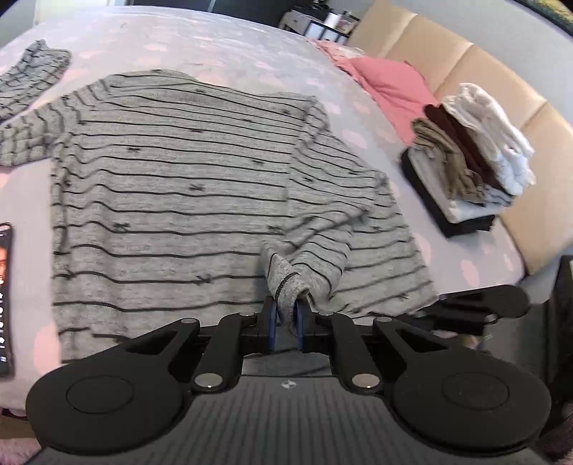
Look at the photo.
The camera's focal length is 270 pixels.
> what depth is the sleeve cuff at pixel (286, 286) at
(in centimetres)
14.2 centimetres.
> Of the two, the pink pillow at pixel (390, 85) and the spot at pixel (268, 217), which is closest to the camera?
The spot at pixel (268, 217).
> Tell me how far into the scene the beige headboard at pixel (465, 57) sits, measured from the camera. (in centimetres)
82.7 centimetres.
